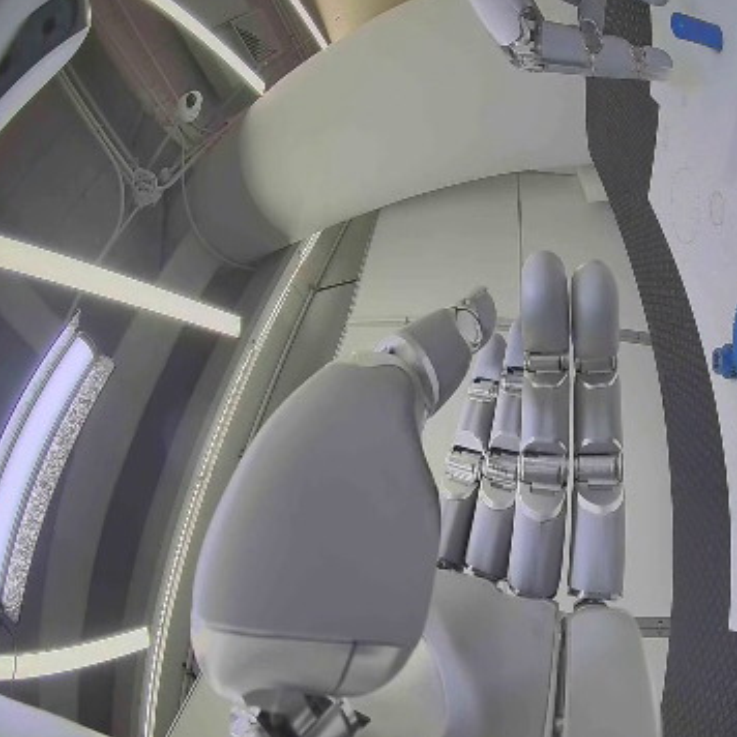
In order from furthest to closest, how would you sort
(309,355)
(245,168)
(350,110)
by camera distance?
(309,355)
(245,168)
(350,110)

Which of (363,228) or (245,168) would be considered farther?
(363,228)

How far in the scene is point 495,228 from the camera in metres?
1.516

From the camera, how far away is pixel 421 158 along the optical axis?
3.815 ft

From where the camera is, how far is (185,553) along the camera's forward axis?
1300mm

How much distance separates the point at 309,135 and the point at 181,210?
1.084 m

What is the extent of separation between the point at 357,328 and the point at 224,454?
3.383 ft

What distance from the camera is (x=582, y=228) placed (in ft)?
4.077

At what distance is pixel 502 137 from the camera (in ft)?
3.188

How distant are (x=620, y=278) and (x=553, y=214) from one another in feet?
1.764

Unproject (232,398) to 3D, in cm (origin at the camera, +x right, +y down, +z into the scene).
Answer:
(-81.0, 12.7, 159.1)

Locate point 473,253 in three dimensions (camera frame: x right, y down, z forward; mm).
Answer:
(587, -544, 1514)

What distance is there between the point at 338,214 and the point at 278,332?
84.8 cm

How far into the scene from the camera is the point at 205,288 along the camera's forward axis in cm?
188.6

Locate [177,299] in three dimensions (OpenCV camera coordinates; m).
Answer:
(-0.986, -0.300, 1.283)

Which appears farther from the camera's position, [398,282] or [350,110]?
[398,282]

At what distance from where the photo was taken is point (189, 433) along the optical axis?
1.562 meters

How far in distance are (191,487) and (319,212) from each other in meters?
1.415

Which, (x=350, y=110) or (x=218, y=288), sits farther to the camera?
(x=218, y=288)

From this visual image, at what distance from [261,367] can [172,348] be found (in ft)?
2.040

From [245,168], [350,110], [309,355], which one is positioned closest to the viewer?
[350,110]

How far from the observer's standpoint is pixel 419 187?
126.7 cm

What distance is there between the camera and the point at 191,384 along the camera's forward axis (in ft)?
5.701
